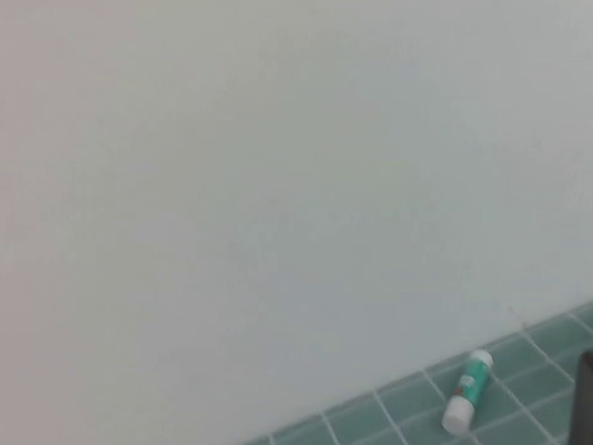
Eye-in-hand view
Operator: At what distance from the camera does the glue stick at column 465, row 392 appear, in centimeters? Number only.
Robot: 61.8
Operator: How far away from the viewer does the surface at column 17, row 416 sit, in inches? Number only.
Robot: 24.0
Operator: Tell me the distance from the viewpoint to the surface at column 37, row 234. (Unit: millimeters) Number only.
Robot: 560
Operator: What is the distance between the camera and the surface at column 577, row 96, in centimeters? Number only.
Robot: 62.9
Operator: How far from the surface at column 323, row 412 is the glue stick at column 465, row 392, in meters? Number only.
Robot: 0.131
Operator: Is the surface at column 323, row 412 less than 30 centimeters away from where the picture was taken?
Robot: No
